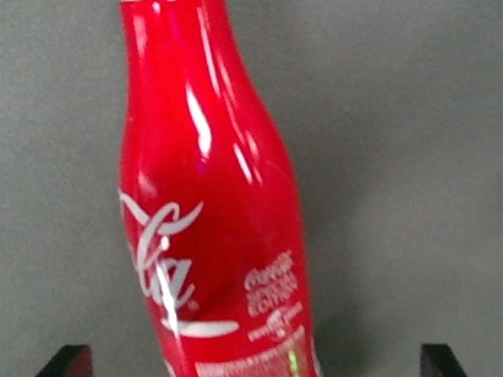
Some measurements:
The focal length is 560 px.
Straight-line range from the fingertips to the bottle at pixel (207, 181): 6cm.
